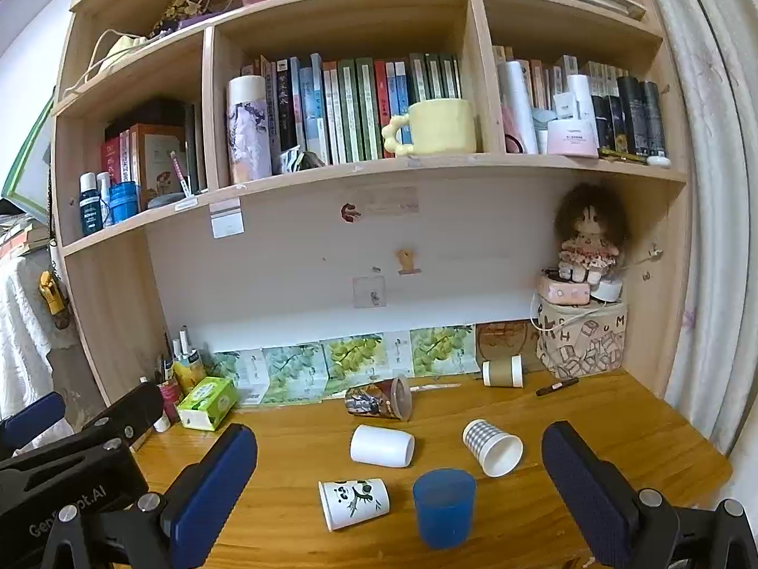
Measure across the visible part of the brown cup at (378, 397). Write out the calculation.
True size: about 6.9 cm
Edge pixels: (376, 417), (380, 381)
Size in the image = sqrt((380 - 376)^2 + (417 - 381)^2) = 36 px
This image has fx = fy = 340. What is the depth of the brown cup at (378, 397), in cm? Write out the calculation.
Depth = focal length * true size / size in the image = 340 * 6.9 / 36 = 65.2 cm
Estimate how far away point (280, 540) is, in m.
0.385
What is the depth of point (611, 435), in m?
0.504
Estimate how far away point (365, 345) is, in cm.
80.0
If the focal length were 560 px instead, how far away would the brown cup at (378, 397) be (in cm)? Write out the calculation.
Depth = focal length * true size / size in the image = 560 * 6.9 / 36 = 107.3 cm
